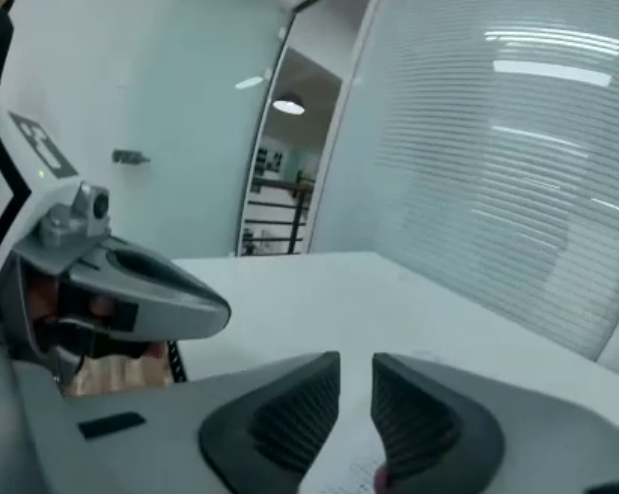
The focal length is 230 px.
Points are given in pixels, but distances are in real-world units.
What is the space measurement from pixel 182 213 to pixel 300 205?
115.7 centimetres

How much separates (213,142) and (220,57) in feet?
1.81

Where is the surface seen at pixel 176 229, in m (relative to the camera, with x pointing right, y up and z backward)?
(-0.909, 0.113, -1.496)

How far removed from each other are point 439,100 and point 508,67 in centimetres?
23.6

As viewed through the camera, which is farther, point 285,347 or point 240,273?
point 240,273

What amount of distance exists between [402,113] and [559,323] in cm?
78.2

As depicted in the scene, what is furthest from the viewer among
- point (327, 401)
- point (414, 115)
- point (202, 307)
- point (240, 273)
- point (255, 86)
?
point (255, 86)

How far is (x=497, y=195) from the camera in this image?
0.45 m

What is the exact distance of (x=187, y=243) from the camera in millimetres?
1577

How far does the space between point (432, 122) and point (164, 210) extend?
1.56 metres

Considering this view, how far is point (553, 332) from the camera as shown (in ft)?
1.08

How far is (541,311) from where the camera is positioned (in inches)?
14.09

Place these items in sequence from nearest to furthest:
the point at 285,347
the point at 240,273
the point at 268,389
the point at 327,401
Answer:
the point at 268,389, the point at 327,401, the point at 285,347, the point at 240,273

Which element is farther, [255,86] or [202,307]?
[255,86]

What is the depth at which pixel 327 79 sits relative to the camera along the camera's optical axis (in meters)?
2.29

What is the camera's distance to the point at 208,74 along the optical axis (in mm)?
1203

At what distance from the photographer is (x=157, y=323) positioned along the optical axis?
128 mm

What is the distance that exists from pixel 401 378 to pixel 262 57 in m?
1.89

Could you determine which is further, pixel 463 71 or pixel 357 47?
pixel 357 47

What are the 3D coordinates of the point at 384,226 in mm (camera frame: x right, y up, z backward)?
(251, 69, -730)

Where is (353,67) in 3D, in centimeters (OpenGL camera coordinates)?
(16.1, 80.0, -83.5)

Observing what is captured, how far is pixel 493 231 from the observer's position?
460 millimetres

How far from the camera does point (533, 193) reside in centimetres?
37.3
